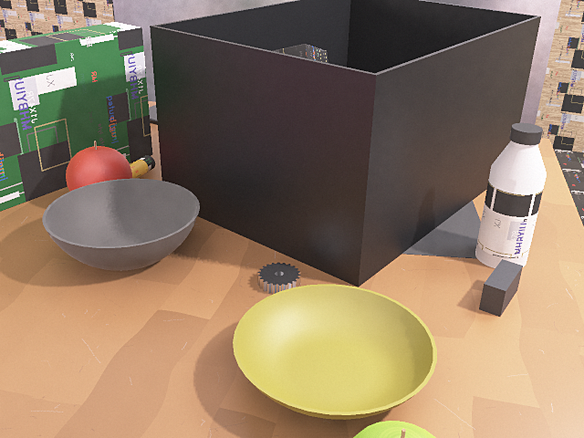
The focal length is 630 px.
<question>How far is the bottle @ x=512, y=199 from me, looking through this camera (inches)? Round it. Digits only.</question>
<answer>26</answer>
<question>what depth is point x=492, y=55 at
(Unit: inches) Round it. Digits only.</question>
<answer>29</answer>
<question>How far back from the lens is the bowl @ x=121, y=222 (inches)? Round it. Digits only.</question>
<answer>29</answer>
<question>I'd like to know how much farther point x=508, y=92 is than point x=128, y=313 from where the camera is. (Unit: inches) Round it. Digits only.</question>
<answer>9</answer>
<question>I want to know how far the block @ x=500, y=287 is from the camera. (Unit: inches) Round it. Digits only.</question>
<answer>24</answer>
